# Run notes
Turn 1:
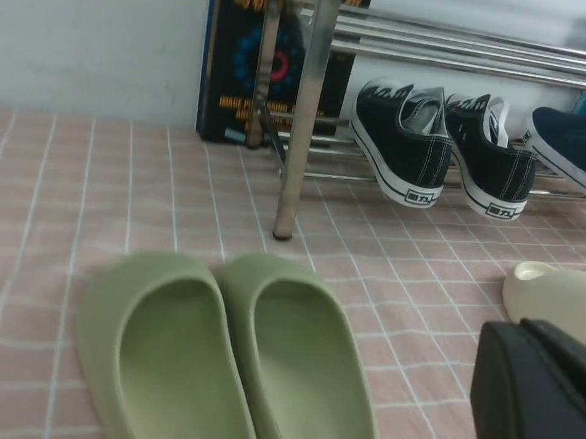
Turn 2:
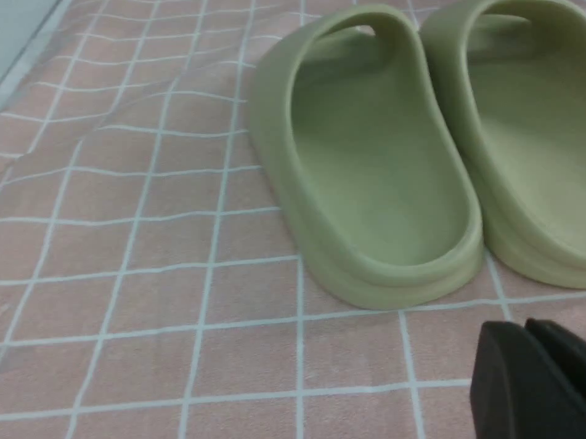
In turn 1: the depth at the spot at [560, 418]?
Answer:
about 0.084 metres
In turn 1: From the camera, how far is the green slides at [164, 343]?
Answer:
about 0.454 metres
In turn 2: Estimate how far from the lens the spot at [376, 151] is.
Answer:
about 0.327 metres
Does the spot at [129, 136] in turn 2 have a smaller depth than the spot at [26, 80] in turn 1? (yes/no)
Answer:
yes
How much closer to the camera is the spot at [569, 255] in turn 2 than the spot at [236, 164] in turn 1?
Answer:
0.527 metres
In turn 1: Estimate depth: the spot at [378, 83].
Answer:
about 0.753 metres
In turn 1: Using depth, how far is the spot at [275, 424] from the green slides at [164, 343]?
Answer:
about 0.123 metres
